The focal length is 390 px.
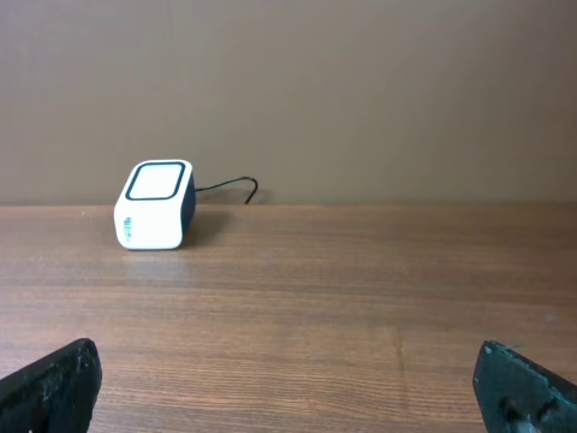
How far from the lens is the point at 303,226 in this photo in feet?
1.859

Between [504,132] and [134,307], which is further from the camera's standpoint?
[504,132]

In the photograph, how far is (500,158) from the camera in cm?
59.0

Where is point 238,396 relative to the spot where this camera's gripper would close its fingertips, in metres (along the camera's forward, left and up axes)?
(0.213, 0.039, -0.108)

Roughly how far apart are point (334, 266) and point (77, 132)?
47.5cm

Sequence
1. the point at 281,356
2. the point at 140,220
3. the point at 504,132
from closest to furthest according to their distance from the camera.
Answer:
the point at 281,356
the point at 140,220
the point at 504,132

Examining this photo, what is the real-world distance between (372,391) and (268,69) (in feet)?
1.457

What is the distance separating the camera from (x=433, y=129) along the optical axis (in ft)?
1.904

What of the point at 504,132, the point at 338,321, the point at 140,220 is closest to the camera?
the point at 338,321

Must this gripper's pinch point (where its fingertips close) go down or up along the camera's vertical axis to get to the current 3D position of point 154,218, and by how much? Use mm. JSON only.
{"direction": "up", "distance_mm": 32}

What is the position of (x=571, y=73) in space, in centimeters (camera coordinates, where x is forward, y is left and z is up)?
(52.9, -38.8, 19.5)

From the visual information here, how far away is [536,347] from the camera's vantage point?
34.2 cm

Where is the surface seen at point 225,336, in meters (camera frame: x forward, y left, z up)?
(0.370, 0.060, -0.114)

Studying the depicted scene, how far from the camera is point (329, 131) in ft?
1.955

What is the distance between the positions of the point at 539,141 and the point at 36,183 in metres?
0.824

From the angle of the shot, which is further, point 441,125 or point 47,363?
point 441,125

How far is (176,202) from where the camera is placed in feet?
1.666

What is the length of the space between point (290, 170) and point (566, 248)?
392mm

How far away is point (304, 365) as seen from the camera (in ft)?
1.098

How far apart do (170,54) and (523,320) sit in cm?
55.6

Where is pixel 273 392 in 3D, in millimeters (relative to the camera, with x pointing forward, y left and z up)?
(310, 12, -140)

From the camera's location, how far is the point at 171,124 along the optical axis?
0.613 meters

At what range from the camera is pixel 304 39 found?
1.771 feet

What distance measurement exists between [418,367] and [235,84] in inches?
17.68

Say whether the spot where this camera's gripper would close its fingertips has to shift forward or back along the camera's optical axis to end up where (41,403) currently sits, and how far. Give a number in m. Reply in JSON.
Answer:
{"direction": "back", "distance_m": 0.022}

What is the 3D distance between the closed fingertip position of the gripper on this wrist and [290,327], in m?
0.292

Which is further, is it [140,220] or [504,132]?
[504,132]
